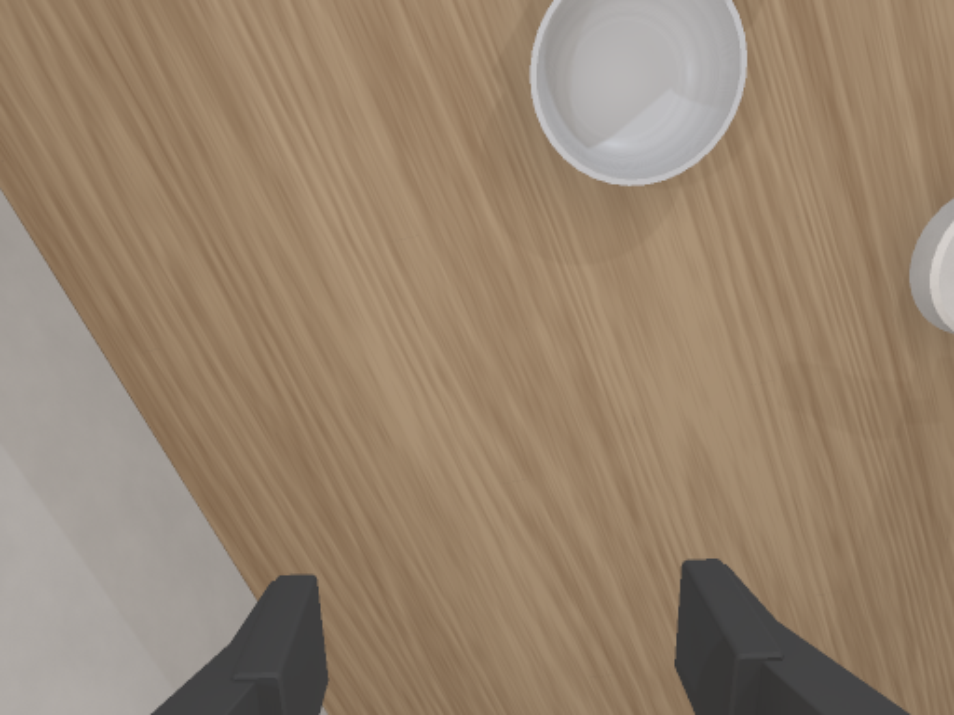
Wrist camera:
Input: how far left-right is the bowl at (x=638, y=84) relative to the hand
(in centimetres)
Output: 8.7 centimetres to the right
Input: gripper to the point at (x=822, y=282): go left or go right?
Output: right
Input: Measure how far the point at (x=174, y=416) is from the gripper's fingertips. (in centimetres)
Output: ~32.7 centimetres
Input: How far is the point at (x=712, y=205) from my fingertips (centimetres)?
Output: ~30.6 centimetres
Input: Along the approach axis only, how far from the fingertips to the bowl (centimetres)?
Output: ~26.3 centimetres
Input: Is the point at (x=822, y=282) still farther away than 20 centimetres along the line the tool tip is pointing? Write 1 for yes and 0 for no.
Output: 1
